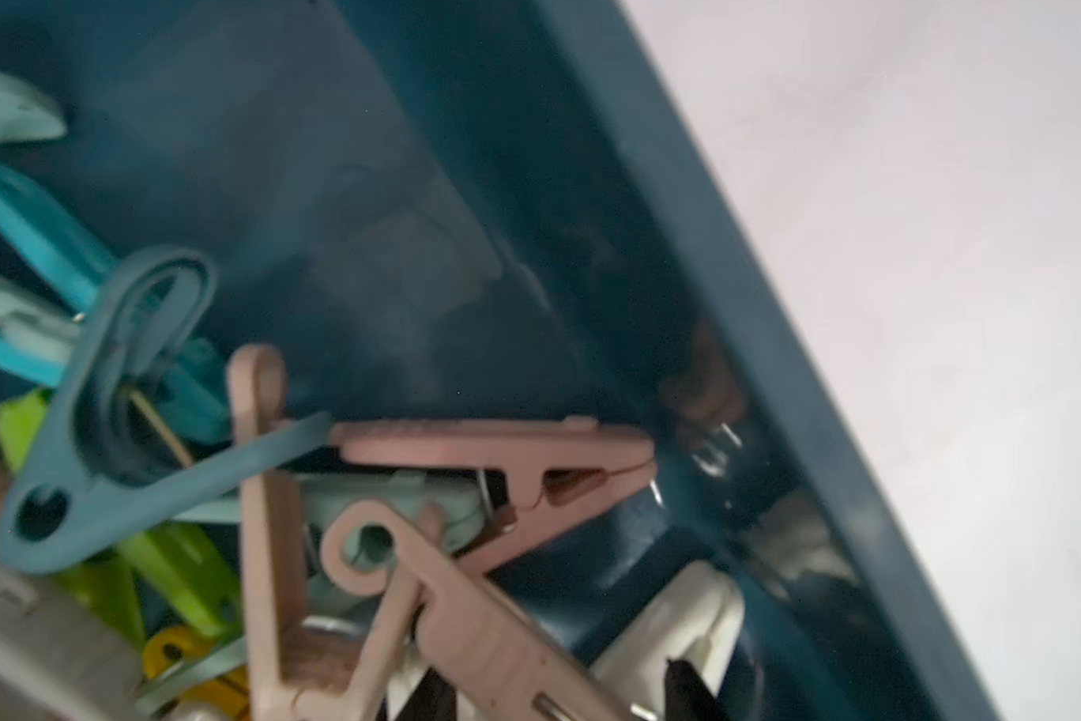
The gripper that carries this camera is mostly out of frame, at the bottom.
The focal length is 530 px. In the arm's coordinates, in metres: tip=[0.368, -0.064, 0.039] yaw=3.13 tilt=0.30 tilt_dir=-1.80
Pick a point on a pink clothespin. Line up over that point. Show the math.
Pink clothespin: at (523, 660)
Going straight down, the gripper lands at: (563, 696)
Gap right in the picture ≈ -0.007 m
Gap up in the picture ≈ 0.010 m
Picture right, in the arm's axes = (cos(yaw), sin(yaw)) = (cos(3.13), sin(3.13)) = (-1.000, 0.012)
Picture up, in the arm's axes = (-sin(yaw), cos(yaw)) = (-0.012, -1.000)
Move = gap right · picture right + gap up · picture up = -0.007 · (-1.000, 0.012) + 0.010 · (-0.012, -1.000) = (0.007, -0.010) m
Target = tip + move = (0.368, -0.064) + (0.007, -0.010) = (0.375, -0.074) m
Distance to move = √(0.007² + (-0.010)²) = 0.012 m
Lined up to begin with (within 0.02 m)? 0.012 < 0.02, so yes
